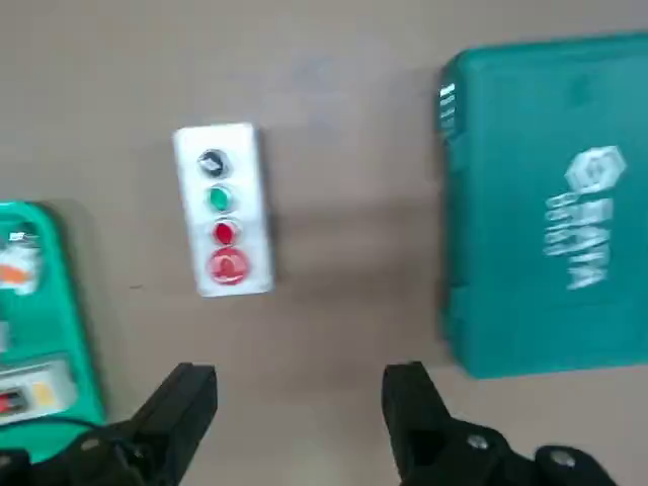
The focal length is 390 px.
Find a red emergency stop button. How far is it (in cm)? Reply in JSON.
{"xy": [228, 265], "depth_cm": 37.9}
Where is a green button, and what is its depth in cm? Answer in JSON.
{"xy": [219, 194], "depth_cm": 37.0}
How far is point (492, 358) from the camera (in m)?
0.424
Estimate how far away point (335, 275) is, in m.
0.474
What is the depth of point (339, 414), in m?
0.525
